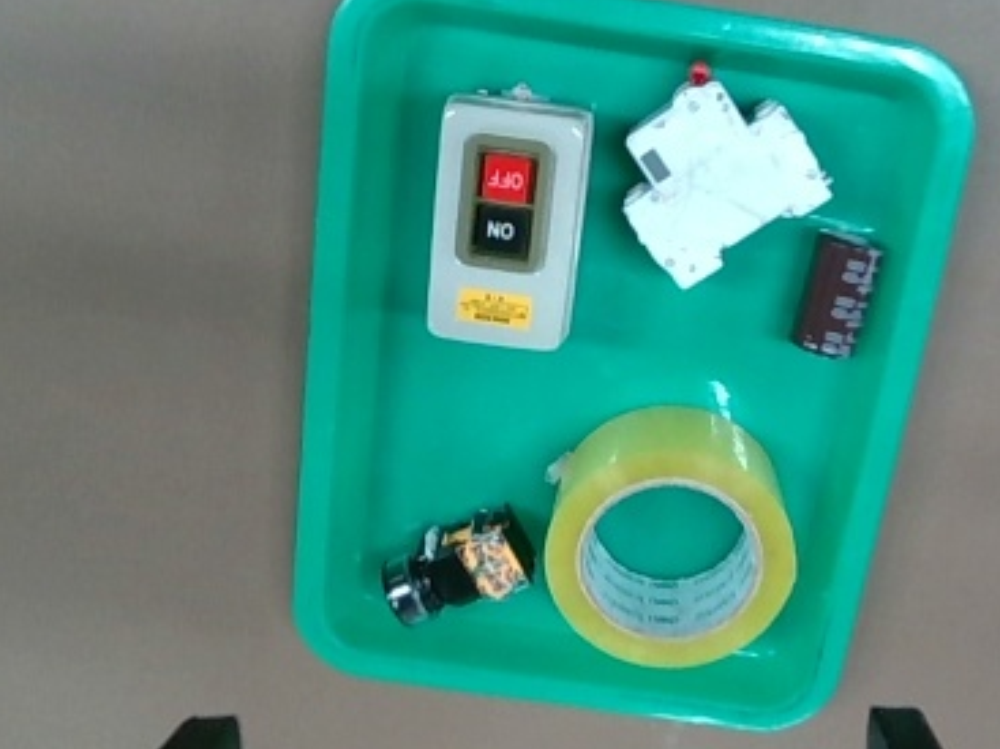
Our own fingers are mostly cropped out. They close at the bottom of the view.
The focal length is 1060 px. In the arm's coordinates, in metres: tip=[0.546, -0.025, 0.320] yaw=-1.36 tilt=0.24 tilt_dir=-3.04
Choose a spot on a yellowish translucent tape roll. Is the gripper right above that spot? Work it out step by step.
Yellowish translucent tape roll: at (674, 540)
Going straight down, the gripper lands at: (621, 238)
Offset right in the picture ≈ 0.022 m
Offset up in the picture ≈ -0.153 m
Picture right, in the arm's axes = (cos(yaw), sin(yaw)) = (cos(-1.36), sin(-1.36)) = (0.209, -0.978)
Picture up, in the arm's axes = (-sin(yaw), cos(yaw)) = (0.978, 0.209)
Move = offset right · picture right + offset up · picture up = 0.022 · (0.209, -0.978) + (-0.153) · (0.978, 0.209) = (-0.145, -0.053) m
Target = tip + move = (0.546, -0.025) + (-0.145, -0.053) = (0.401, -0.078) m
Length of the move = √((-0.145)² + (-0.053)²) = 0.154 m
Lined up (within 0.02 m)? 0.154 ≥ 0.02, so no
